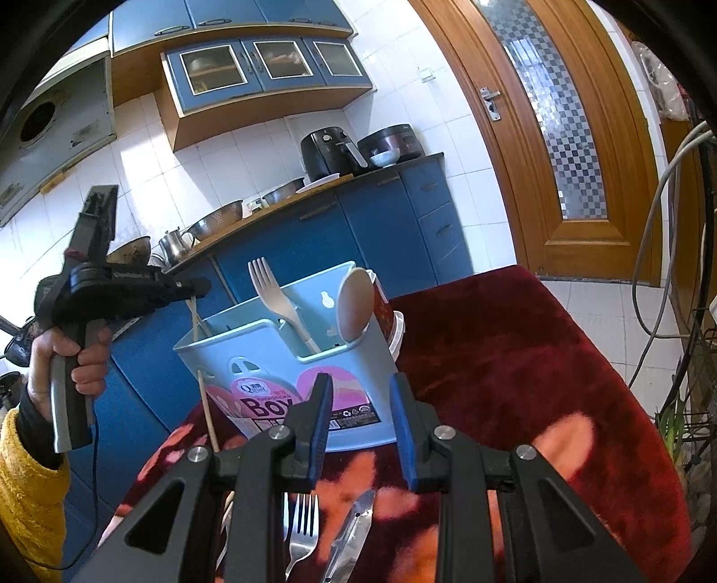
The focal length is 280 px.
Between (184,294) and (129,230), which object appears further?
(129,230)

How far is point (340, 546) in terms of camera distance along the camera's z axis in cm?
13.5

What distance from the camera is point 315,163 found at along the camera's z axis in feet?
3.661

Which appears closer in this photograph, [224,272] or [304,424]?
[304,424]

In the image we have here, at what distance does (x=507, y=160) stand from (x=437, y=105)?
18.37 inches

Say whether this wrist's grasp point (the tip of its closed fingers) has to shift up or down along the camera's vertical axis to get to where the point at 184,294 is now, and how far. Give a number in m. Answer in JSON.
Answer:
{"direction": "up", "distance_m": 0.053}

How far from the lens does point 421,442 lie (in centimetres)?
7.6

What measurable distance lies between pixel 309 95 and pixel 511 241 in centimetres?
130.9

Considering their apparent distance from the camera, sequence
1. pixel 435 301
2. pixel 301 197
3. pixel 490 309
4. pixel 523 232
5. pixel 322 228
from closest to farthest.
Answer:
pixel 490 309
pixel 435 301
pixel 301 197
pixel 322 228
pixel 523 232

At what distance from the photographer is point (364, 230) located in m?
0.979

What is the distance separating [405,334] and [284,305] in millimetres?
188

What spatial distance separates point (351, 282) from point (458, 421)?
5.95 inches

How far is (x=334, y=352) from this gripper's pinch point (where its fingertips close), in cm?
5.2

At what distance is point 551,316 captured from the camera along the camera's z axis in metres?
0.257

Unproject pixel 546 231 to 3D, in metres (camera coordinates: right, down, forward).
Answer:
(0.946, -0.407, 1.117)

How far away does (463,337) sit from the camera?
301mm

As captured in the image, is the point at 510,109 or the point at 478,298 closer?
the point at 478,298

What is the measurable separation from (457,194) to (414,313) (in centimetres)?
125.7

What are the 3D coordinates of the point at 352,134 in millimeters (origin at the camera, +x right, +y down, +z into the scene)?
(-49, -1148, 1517)

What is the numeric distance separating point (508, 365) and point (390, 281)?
875 mm

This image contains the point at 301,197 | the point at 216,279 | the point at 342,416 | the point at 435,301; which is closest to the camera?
the point at 342,416

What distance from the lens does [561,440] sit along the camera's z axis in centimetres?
14.2

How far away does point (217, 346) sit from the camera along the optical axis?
193 mm

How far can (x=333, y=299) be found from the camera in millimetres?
225

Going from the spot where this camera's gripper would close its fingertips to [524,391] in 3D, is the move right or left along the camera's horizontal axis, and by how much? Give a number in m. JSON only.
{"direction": "right", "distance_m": 0.140}

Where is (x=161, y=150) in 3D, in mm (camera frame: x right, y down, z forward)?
(-893, -725, 839)

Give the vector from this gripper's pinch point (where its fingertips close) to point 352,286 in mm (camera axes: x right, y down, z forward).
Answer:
(-5, -49, 10)
